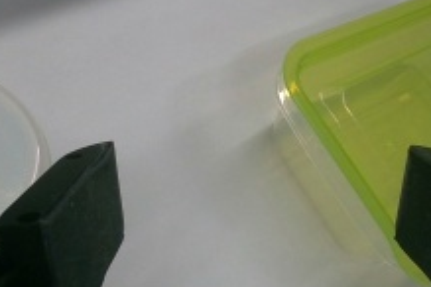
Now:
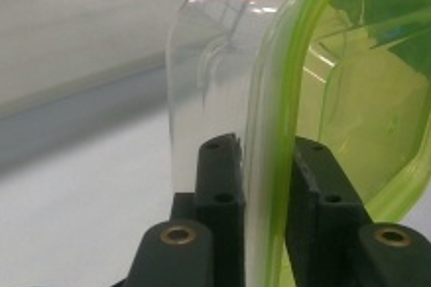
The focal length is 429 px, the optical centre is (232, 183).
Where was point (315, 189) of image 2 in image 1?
on the gripper
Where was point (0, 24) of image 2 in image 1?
out of view
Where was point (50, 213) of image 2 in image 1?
[159, 38]
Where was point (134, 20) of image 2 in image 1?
out of view
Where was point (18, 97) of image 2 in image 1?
out of view
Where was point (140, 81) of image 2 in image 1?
out of view
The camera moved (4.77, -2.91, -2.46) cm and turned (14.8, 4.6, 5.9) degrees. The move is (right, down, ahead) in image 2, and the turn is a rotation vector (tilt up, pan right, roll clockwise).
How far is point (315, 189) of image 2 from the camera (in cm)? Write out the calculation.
In image 1: it moves with the camera, so can't triangulate
Estimated depth ≈ 8.5 cm
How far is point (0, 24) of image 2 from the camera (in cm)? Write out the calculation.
In image 1: out of view, so can't triangulate
Estimated depth ≈ 31.5 cm
